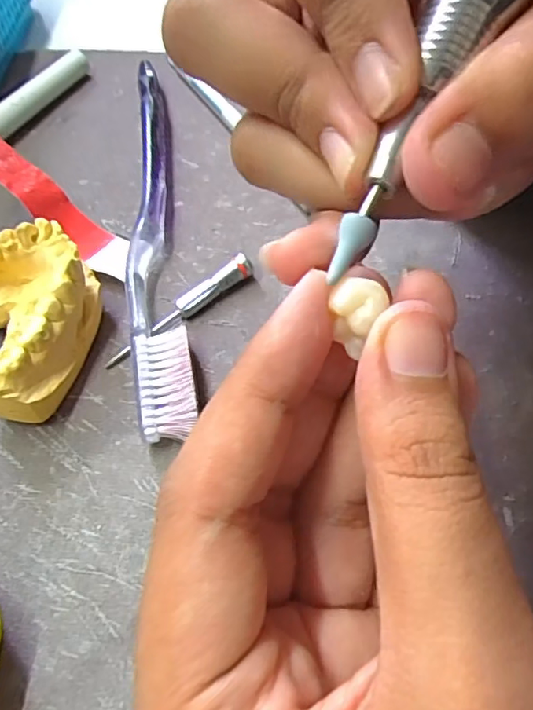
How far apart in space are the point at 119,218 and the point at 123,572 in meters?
0.134

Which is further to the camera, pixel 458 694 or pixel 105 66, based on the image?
pixel 105 66

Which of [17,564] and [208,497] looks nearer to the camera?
[208,497]

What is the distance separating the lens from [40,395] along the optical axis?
6.55 inches

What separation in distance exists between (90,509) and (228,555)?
0.091 m

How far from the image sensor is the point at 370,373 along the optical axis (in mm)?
89

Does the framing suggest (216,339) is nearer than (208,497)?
No

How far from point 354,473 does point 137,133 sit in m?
0.201

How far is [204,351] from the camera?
187mm

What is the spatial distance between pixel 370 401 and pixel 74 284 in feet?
0.392

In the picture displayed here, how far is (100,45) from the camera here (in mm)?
372

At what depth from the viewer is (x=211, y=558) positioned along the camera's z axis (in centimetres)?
8.1

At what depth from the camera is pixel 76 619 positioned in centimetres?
14.5

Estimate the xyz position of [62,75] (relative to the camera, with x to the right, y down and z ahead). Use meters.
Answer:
(-0.094, -0.129, 0.259)

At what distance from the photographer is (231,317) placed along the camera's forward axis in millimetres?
194

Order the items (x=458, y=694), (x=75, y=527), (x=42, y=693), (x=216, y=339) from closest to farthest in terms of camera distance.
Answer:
(x=458, y=694) < (x=42, y=693) < (x=75, y=527) < (x=216, y=339)

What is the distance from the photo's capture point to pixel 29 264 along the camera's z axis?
7.30 inches

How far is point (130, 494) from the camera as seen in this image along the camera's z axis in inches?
6.39

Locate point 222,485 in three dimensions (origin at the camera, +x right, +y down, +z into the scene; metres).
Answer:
(-0.006, 0.019, 0.084)

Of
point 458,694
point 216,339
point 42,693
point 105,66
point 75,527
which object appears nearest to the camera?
point 458,694

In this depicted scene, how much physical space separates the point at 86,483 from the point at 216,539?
95 mm

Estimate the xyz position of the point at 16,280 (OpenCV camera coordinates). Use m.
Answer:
(-0.084, -0.025, 0.190)
